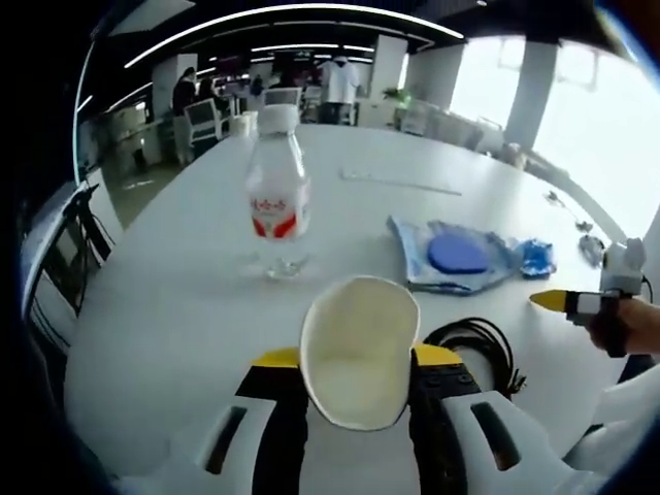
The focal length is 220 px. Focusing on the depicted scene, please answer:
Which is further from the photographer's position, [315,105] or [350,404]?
[315,105]

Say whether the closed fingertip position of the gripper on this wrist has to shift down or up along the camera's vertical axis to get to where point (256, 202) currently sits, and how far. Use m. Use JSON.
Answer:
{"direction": "up", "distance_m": 0.093}

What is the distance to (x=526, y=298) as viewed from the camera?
0.256 meters

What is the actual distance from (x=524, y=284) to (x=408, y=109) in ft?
10.150

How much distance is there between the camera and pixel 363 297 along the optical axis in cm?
11.3

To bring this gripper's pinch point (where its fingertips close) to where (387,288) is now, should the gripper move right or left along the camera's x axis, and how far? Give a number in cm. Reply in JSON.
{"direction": "right", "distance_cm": 2.2}

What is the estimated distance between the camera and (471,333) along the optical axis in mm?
209

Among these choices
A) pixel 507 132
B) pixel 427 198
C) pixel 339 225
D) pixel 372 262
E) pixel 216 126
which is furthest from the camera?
pixel 507 132

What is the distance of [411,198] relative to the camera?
0.416 m

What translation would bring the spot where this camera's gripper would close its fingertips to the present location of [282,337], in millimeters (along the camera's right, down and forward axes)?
(-63, 29, 66)

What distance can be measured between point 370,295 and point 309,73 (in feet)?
11.274

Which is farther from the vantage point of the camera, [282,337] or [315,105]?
[315,105]

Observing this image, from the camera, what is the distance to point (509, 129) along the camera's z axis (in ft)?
6.603

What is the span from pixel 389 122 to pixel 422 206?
2.963 m

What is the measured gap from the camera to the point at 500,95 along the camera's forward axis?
2.053m

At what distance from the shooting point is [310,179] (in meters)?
0.423

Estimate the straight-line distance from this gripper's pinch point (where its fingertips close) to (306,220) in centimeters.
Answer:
11.9

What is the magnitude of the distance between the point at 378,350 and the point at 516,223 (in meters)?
0.534

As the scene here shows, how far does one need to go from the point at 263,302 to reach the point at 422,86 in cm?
564.2

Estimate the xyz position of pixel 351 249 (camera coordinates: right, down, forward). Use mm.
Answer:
(0, -7, 289)

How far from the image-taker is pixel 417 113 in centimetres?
250.1

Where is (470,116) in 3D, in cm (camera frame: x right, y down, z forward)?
(208.1, -241.0, 284.0)

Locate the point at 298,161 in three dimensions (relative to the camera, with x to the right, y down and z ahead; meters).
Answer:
(-0.044, -0.077, 0.166)

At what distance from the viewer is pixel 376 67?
3.670 m

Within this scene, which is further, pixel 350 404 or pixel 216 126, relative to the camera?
pixel 216 126

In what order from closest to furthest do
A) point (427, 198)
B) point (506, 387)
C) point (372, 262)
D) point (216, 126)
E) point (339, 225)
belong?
point (506, 387) → point (372, 262) → point (339, 225) → point (427, 198) → point (216, 126)

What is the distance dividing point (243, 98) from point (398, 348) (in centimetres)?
366.2
